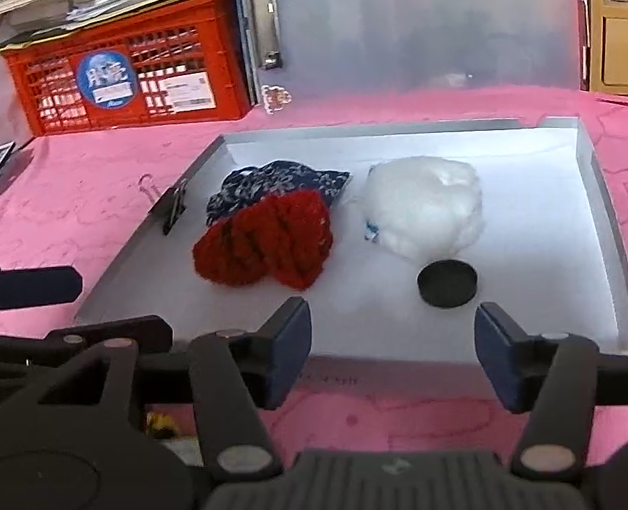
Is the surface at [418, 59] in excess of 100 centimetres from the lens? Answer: no
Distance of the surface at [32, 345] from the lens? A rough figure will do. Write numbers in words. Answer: fifteen centimetres
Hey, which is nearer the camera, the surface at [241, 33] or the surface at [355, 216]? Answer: the surface at [355, 216]
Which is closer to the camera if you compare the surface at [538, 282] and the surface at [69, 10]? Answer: the surface at [538, 282]
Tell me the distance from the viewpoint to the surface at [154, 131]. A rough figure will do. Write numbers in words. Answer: fifty-eight centimetres
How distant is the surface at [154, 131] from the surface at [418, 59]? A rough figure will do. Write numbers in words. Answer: thirty-two centimetres
